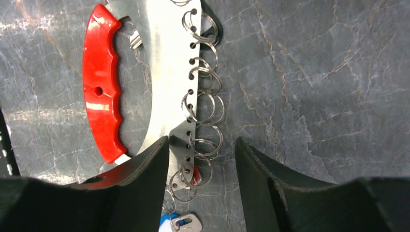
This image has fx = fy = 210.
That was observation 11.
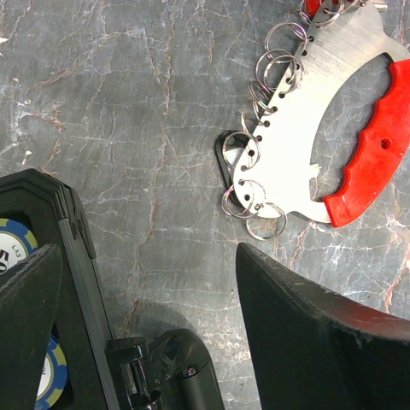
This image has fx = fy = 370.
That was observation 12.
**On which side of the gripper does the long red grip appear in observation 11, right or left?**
left

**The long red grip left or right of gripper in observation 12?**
right

